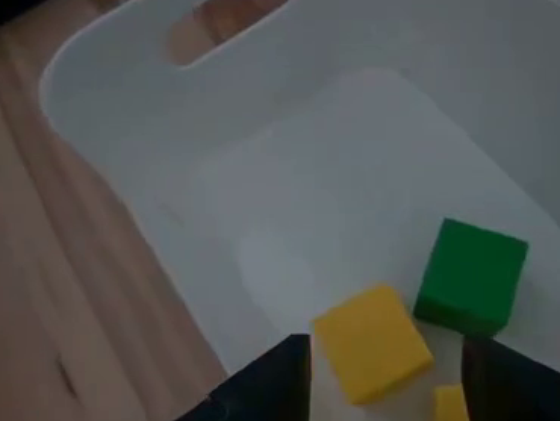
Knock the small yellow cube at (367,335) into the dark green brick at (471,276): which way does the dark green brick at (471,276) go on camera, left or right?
Right.
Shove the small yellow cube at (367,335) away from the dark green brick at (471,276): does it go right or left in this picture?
Left.
